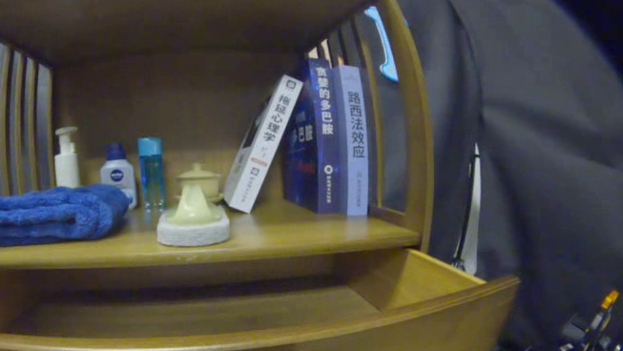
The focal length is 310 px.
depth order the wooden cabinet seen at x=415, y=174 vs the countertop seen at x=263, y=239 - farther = The wooden cabinet
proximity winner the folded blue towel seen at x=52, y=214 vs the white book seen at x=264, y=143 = The folded blue towel
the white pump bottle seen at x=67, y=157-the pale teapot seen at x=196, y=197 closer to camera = The pale teapot
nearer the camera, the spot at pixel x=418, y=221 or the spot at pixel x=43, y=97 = The spot at pixel x=418, y=221
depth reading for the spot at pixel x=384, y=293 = 14 inches
